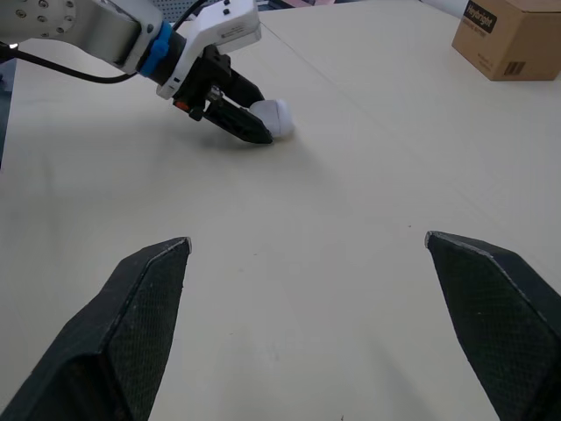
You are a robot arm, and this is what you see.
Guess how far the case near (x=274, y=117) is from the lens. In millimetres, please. It's about 363 millimetres away.
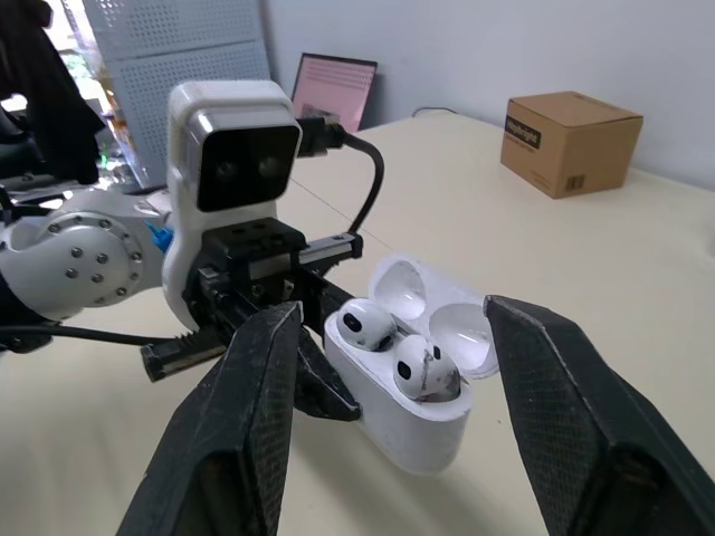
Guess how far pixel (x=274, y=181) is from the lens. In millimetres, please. It's about 190 millimetres away.
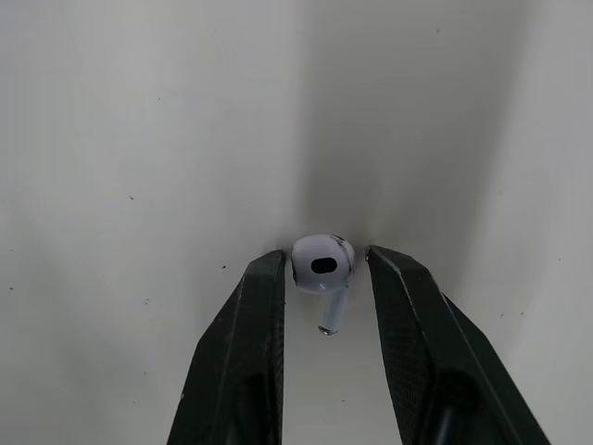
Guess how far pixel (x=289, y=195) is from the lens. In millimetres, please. It's about 94 millimetres away.
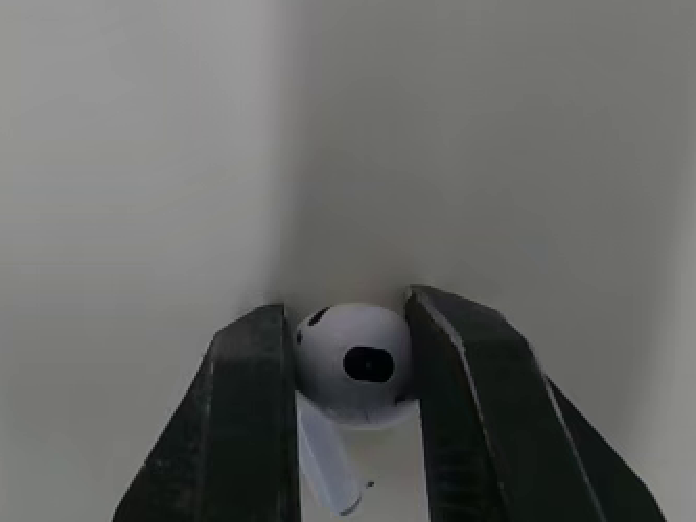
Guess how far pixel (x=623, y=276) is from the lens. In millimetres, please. It's about 106 millimetres away.
